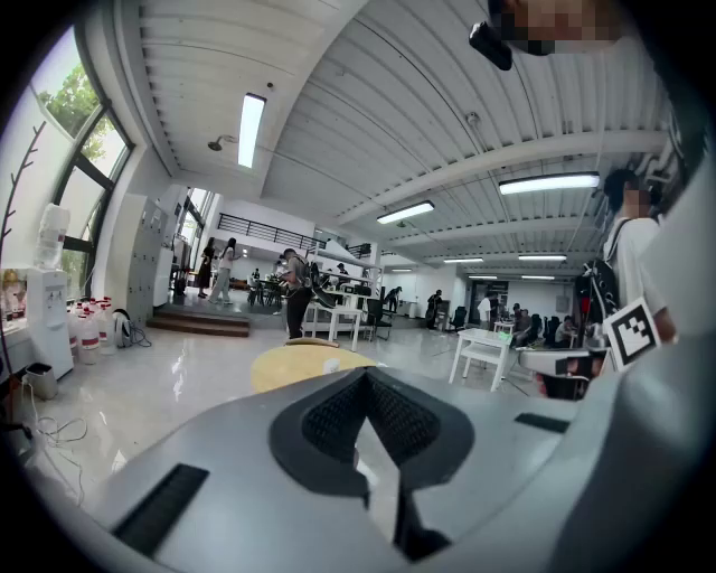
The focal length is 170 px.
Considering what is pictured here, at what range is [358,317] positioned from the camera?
2.981m

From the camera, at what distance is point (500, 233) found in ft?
9.558

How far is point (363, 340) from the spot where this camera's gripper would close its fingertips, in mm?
3873

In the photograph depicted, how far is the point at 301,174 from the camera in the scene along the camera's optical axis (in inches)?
99.04

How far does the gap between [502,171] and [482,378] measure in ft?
10.232

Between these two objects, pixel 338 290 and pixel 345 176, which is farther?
pixel 338 290

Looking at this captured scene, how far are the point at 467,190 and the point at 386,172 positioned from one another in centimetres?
134.6

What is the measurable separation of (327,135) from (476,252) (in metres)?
5.347

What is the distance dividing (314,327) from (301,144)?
10.265 feet

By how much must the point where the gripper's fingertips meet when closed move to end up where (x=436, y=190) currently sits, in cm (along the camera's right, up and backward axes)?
(125.7, 167.7, -236.2)

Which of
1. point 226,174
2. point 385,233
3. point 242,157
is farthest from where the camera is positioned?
point 385,233

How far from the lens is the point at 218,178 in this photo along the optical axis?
2.434 meters

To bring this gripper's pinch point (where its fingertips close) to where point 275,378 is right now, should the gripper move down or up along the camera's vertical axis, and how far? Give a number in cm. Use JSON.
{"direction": "down", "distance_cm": 30.2}

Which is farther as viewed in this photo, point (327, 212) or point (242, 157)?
point (327, 212)

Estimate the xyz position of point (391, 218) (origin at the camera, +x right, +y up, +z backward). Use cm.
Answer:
(55.6, 129.2, -302.2)

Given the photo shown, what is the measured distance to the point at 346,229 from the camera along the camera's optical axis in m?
4.446

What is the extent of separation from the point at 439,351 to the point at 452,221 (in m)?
3.022

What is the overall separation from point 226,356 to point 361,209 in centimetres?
349.1

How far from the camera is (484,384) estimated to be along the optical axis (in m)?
2.007

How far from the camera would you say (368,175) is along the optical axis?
239.8 cm

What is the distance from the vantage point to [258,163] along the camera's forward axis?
2.208m

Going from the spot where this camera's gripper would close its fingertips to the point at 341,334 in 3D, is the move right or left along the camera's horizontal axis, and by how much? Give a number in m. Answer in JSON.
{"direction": "left", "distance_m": 0.490}

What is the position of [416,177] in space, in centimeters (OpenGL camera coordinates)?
(84.4, 168.4, -224.8)

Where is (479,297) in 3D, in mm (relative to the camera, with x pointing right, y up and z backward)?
(4335, -364, -5473)

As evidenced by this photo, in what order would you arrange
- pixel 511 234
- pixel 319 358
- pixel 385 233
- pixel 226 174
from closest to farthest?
1. pixel 319 358
2. pixel 226 174
3. pixel 511 234
4. pixel 385 233

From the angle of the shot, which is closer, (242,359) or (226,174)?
(242,359)

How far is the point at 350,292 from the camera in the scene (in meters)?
4.106
